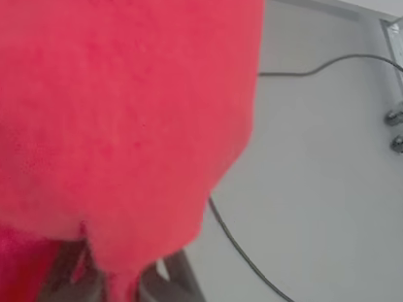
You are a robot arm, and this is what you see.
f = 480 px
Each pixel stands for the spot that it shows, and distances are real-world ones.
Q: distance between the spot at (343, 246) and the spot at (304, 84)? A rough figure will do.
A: 27 cm
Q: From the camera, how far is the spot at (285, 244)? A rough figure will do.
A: 74 cm
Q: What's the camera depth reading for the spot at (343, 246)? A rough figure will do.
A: 80 cm
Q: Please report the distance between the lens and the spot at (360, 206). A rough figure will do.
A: 85 cm
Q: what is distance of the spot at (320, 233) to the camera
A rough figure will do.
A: 79 cm
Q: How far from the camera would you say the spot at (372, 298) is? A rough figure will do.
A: 81 cm
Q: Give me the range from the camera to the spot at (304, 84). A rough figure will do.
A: 86 cm
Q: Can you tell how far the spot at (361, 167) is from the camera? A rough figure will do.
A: 88 cm
